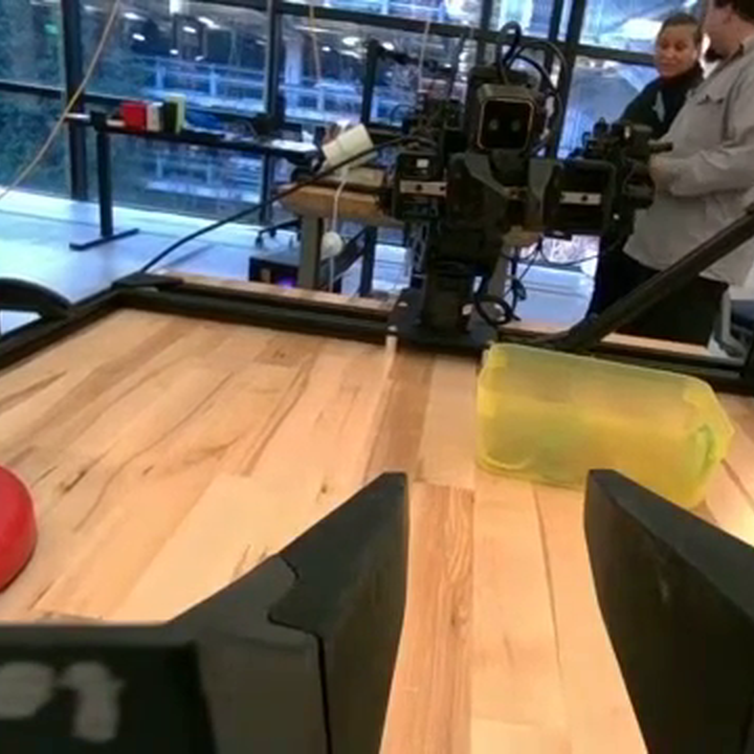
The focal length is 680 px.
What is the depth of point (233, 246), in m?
4.046
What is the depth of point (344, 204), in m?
2.007
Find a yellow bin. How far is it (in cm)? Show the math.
Position in the image: (579, 415)
Edge pixels: (479, 405), (728, 450)
Apparent size = sqrt((728 - 479)^2 + (450 - 405)^2) = 253 px
Physical size ≈ 18.3 cm
Depth = focal length * physical size / apparent size = 680 * 18.3 / 253 = 49.2 cm
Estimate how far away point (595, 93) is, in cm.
394.3
